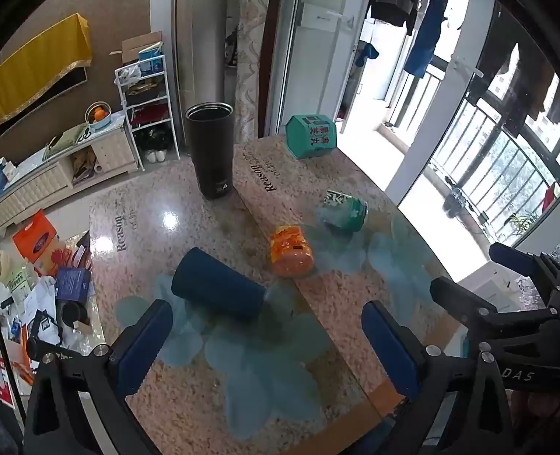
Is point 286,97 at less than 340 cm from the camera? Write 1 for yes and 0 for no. 1
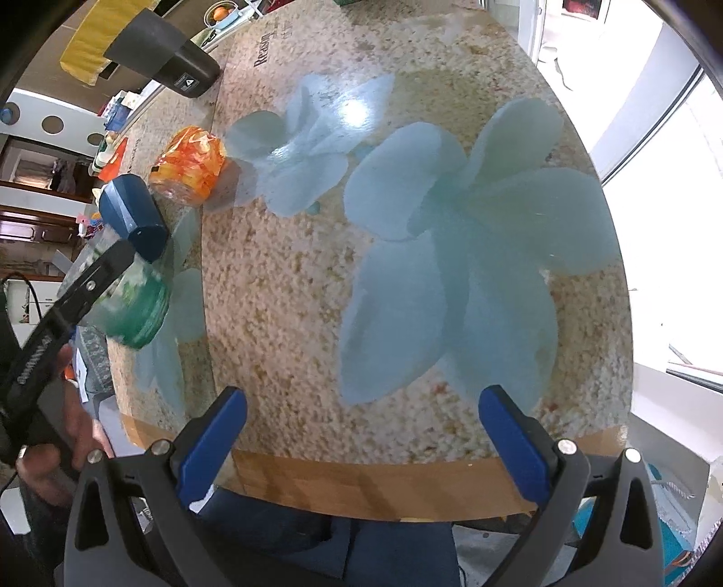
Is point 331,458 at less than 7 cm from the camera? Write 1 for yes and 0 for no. 0
